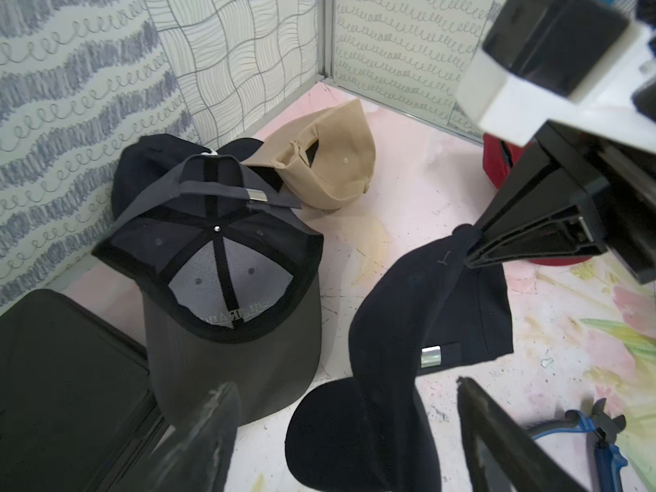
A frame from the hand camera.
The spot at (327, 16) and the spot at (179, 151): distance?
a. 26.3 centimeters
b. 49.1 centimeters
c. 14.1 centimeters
b

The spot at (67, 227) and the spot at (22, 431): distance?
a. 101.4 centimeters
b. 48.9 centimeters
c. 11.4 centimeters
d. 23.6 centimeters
d

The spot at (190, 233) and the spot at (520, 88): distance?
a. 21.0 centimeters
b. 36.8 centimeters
b

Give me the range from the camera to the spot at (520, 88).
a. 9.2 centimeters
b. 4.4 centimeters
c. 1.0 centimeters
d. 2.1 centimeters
a

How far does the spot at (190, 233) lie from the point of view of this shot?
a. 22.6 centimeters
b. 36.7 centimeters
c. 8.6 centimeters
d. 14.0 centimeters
b

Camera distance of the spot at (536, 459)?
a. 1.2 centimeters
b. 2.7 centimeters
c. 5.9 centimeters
c

